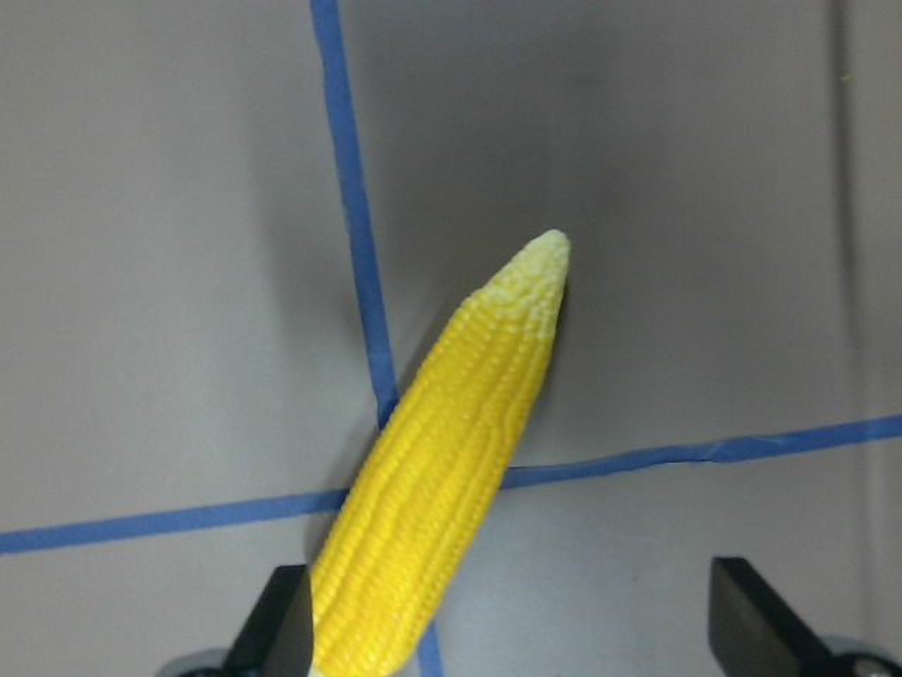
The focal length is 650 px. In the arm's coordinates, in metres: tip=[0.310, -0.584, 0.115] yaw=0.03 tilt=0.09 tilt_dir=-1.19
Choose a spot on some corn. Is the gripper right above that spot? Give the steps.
Corn: at (436, 480)
Where the gripper would land: (480, 449)
Error right in the picture: about -0.017 m
Error up in the picture: about -0.010 m
Picture right, in the arm's axes = (cos(yaw), sin(yaw)) = (cos(0.03), sin(0.03)) = (1.000, 0.030)
Picture up, in the arm's axes = (-sin(yaw), cos(yaw)) = (-0.030, 1.000)
Move = error right * picture right + error up * picture up = -0.017 * (1.000, 0.030) + (-0.010) * (-0.030, 1.000) = (-0.017, -0.011) m
Target = tip + move = (0.310, -0.584) + (-0.017, -0.011) = (0.293, -0.595) m
Length of the move = sqrt((-0.017)^2 + (-0.011)^2) = 0.02025 m
Lined up (within 0.02 m)? 0.02025 >= 0.02, so no
